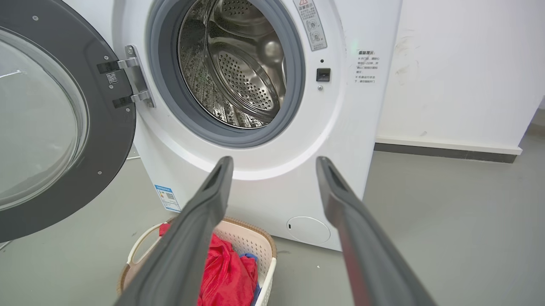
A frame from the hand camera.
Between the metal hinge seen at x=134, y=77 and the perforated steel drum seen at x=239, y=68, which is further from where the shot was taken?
Farther: the perforated steel drum

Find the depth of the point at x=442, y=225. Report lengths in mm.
Approximately 622 millimetres.

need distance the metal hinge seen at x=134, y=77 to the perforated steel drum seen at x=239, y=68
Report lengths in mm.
Roughly 362 millimetres in a straight line.

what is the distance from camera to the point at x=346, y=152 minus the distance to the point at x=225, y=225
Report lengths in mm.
Roughly -136 millimetres.

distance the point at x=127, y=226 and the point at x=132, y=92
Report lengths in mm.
It comes to 502 millimetres.

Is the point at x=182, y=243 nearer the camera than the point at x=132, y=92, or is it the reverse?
The closer one is the point at x=182, y=243.

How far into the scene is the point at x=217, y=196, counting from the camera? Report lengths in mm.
Approximately 88 millimetres.

